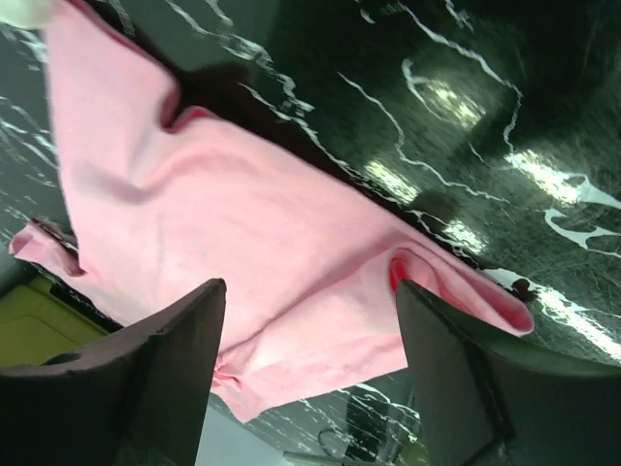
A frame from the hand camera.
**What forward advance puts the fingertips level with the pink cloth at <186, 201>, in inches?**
4.1 inches.

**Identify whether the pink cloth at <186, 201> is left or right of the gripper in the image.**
Left.

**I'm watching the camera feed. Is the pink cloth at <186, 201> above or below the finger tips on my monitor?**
Above.

